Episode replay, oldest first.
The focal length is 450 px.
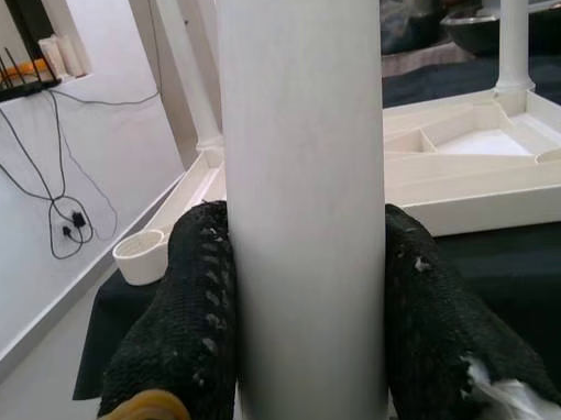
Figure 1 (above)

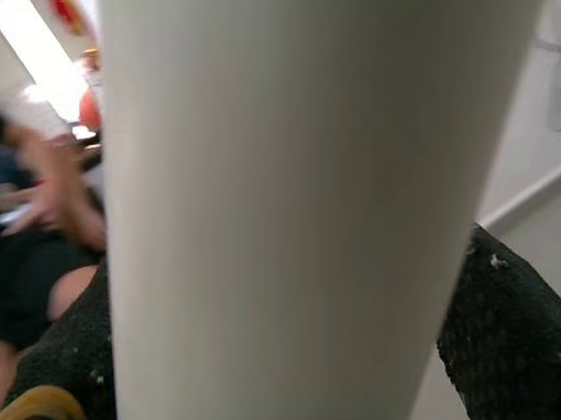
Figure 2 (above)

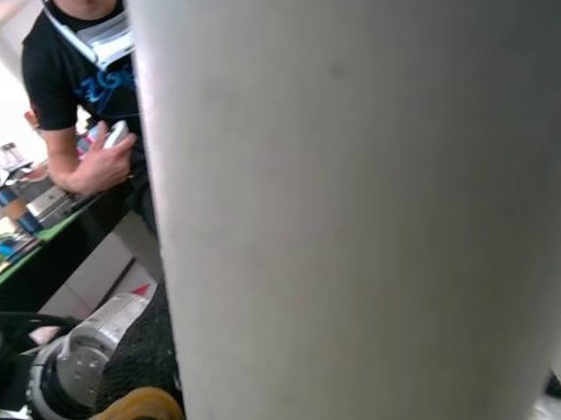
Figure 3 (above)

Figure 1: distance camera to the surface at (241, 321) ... 78 mm.
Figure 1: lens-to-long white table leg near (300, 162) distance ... 71 mm.
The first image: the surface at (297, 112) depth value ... 71 mm.
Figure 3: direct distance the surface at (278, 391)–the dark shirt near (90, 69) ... 1062 mm.
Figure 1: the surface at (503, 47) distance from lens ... 569 mm.
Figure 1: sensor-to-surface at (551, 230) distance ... 347 mm.
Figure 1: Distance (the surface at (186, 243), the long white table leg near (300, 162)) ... 24 mm.
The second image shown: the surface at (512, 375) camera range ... 66 mm.
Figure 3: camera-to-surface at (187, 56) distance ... 54 mm.
